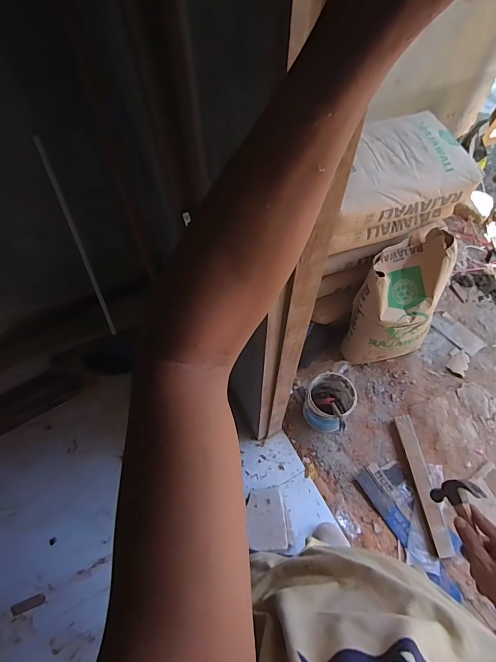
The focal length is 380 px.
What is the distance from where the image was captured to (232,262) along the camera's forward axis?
22.1cm

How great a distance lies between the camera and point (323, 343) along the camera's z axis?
67.24 inches

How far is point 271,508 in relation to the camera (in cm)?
122.6

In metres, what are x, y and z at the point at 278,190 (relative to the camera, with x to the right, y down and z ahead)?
(0.017, -0.078, 0.211)

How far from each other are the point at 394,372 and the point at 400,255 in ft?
1.74

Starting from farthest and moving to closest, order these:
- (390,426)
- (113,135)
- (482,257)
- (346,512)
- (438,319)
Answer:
1. (482,257)
2. (438,319)
3. (390,426)
4. (346,512)
5. (113,135)

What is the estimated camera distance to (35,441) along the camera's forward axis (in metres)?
1.48

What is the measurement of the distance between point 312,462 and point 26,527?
1089mm

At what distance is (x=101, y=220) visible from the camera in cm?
124.4

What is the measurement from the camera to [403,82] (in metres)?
1.61

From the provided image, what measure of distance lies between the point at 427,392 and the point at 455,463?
0.29 m

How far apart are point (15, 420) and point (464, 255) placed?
2.29 meters

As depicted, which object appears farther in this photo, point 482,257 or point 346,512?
point 482,257

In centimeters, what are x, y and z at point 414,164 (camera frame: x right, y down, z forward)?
(53.5, -53.3, 120.4)

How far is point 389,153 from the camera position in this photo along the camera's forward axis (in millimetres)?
1209

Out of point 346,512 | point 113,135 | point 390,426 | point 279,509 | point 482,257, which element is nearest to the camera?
point 113,135

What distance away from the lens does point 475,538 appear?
1.796ft

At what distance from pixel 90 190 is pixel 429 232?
1202 millimetres

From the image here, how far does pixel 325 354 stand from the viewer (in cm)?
172.5

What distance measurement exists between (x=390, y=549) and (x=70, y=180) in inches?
64.46

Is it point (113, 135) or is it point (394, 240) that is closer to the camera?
point (113, 135)

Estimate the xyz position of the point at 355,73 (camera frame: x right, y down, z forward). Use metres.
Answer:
(0.053, -0.127, 0.186)
